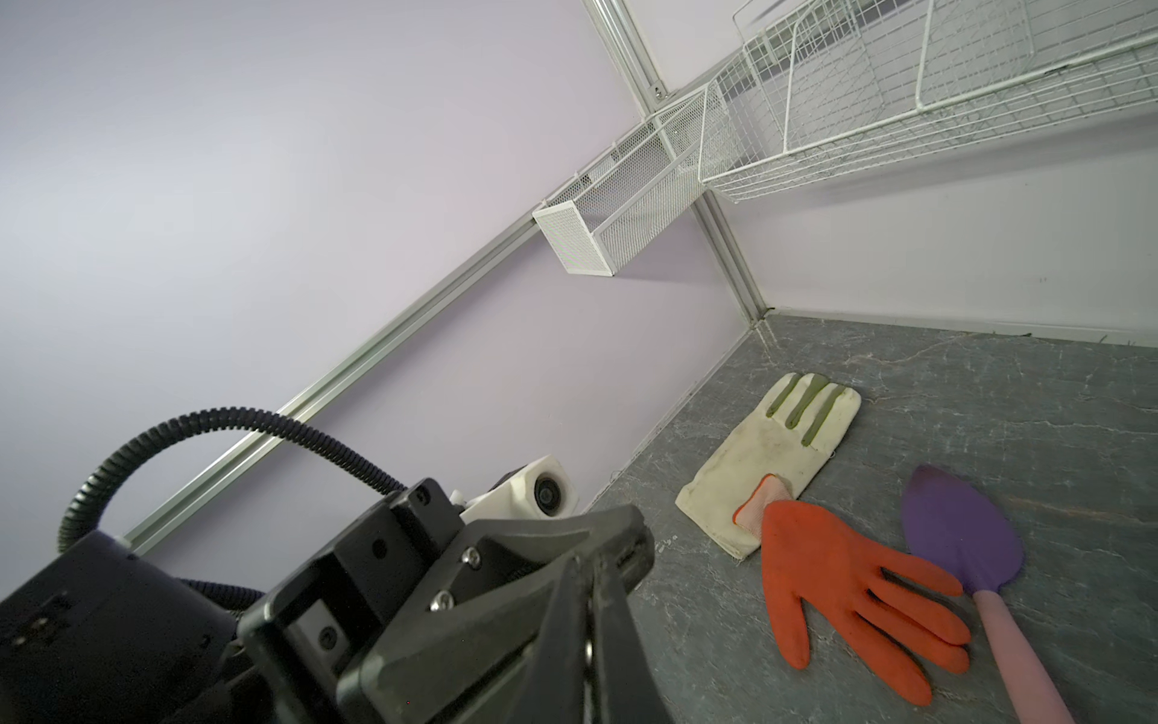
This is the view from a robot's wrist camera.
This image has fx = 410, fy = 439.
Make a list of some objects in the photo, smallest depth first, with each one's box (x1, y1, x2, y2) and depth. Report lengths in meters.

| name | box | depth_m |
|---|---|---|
| white camera | [450, 455, 577, 522] | 0.219 |
| purple garden trowel | [902, 465, 1073, 724] | 0.353 |
| orange glove | [762, 501, 970, 705] | 0.389 |
| white wire basket | [533, 93, 704, 276] | 0.494 |
| white glove | [676, 373, 861, 560] | 0.519 |

